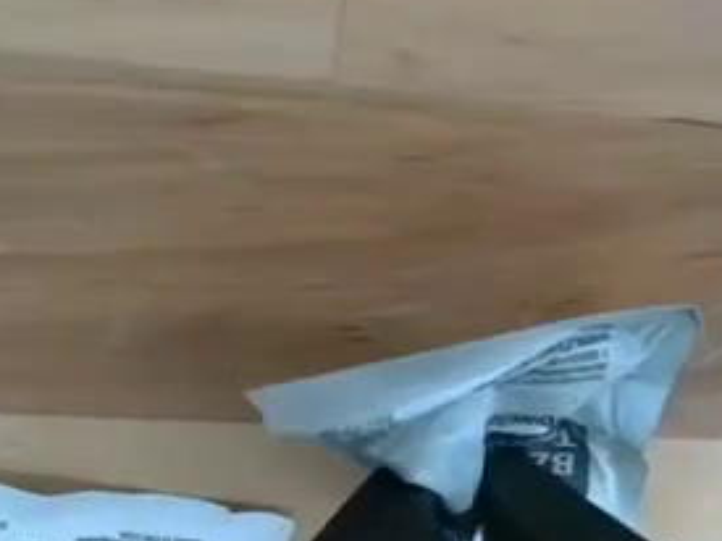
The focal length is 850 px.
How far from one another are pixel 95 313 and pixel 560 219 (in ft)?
0.142

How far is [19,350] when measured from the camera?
3.18 inches

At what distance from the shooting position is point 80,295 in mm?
78

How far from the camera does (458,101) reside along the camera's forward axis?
0.222 ft

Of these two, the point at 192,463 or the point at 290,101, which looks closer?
the point at 290,101

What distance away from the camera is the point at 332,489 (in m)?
0.097

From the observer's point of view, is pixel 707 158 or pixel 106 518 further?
pixel 106 518

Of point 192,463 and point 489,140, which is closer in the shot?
point 489,140

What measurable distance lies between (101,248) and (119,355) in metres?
0.012

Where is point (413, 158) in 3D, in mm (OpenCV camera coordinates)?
(4, -9, 71)

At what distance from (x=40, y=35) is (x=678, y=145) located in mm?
51

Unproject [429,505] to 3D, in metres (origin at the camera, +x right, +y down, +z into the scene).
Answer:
(0.007, 0.024, 0.085)

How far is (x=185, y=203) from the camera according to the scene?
0.241 feet

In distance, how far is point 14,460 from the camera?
0.089 m

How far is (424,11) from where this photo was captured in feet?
0.207

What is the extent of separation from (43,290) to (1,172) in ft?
0.039

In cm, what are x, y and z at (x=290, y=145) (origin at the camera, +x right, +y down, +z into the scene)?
(-0.6, -1.0, 7.1)

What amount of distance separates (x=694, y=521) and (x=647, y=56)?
70mm

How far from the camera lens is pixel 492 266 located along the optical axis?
0.080 meters

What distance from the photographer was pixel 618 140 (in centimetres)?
7.1
